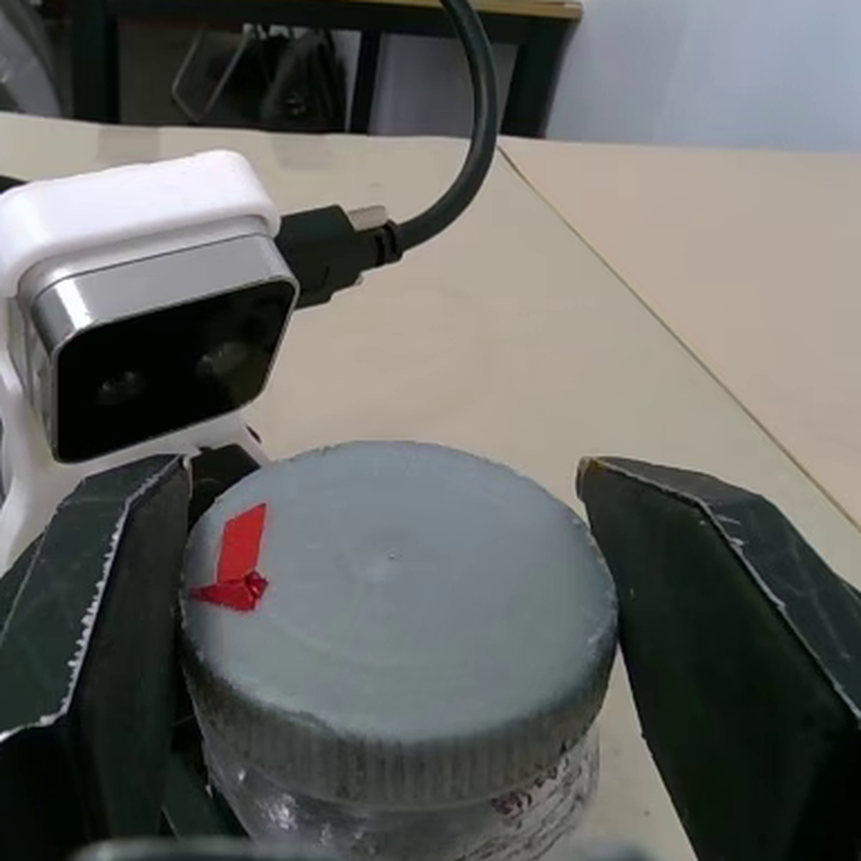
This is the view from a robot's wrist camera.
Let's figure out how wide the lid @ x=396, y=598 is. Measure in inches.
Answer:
I'd say 1.7 in.
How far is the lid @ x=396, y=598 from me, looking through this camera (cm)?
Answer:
Roughly 8.8 cm.
